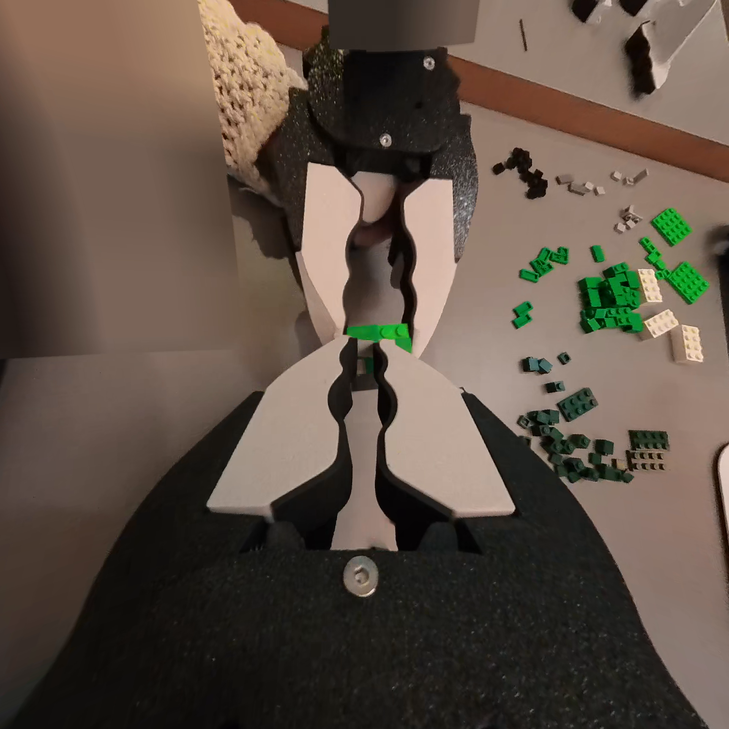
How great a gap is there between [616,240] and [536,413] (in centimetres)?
19.9

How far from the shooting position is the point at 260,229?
0.238 metres

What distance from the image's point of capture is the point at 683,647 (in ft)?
0.714

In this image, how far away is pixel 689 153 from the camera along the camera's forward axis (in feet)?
1.029

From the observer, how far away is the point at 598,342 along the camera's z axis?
0.264 m

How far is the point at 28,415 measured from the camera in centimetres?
18.8

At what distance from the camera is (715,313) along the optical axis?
29.1 cm

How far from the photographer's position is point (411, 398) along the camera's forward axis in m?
0.092

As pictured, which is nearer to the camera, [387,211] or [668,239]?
[387,211]

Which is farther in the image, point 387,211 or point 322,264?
point 387,211

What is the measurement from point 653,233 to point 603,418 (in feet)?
0.666

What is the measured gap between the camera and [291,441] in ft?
0.256

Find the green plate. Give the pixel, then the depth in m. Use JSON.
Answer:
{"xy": [388, 330], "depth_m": 0.152}

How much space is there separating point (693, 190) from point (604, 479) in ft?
1.084

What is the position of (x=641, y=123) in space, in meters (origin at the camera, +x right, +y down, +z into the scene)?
(0.268, -0.233, 0.296)

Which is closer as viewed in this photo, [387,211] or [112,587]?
[112,587]

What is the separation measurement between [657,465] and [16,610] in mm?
431

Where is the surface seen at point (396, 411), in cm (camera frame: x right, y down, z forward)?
(0.9, 1.3, 8.7)
